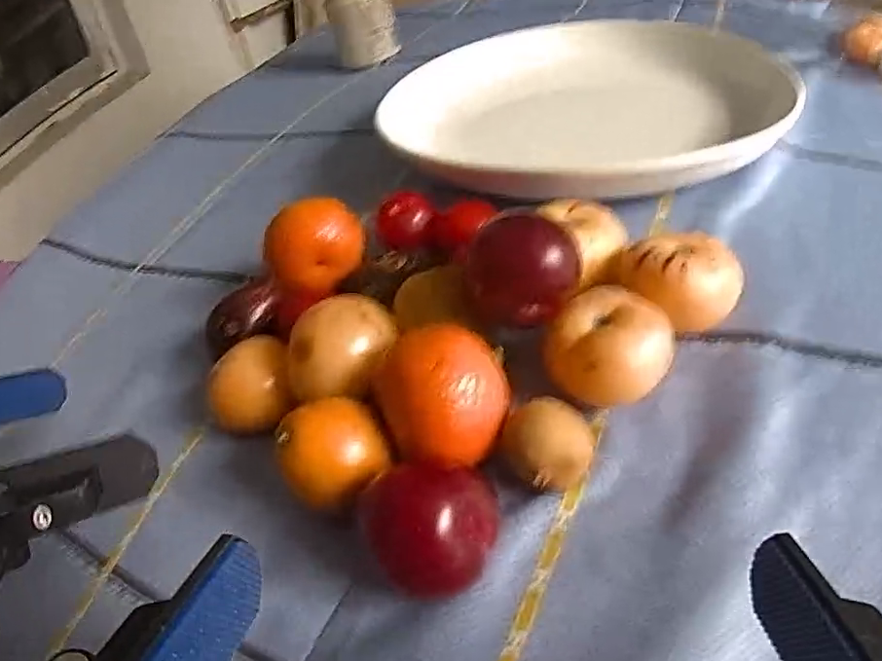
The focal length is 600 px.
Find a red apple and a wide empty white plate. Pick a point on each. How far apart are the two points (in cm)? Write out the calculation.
Red apple: pixel (431, 528), depth ≈ 15.1 cm
Wide empty white plate: pixel (592, 108), depth ≈ 36.2 cm
Gap across the image ≈ 22.7 cm
Depth gap = 36.2 - 15.1 = 21.1 cm
Distance = sqrt(gap across the image^2 + depth gap^2) = sqrt(22.7^2 + 21.1^2) = 31.0 cm
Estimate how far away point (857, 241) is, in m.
0.248
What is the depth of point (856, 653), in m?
0.068
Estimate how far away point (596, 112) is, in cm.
35.7
